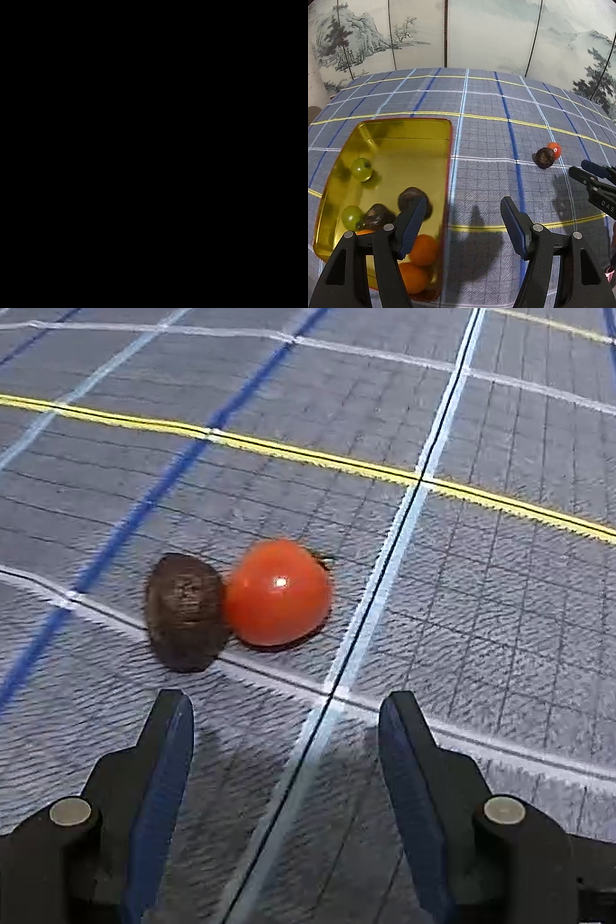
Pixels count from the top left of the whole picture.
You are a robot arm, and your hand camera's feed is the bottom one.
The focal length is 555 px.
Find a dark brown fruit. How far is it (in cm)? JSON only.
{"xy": [185, 611], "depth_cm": 15.9}
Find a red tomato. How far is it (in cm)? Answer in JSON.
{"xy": [280, 593], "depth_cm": 16.5}
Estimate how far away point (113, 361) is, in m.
0.330
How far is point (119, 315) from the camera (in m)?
0.384
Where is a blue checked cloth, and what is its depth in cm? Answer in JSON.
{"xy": [559, 629], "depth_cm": 17.8}
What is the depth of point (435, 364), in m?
0.300
